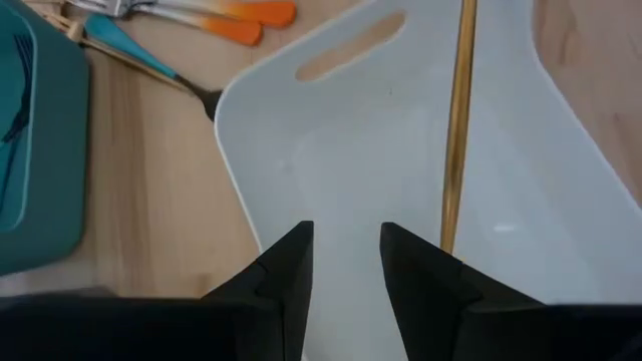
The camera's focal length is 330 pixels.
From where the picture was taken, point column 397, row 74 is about 8.3 inches away.
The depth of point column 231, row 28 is 9.4 inches.
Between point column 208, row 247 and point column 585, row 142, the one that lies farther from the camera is point column 208, row 247.
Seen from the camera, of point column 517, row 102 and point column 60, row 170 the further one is point column 60, row 170.
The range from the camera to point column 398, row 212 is 7.8 inches.
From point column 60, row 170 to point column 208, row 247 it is 4.6 inches.
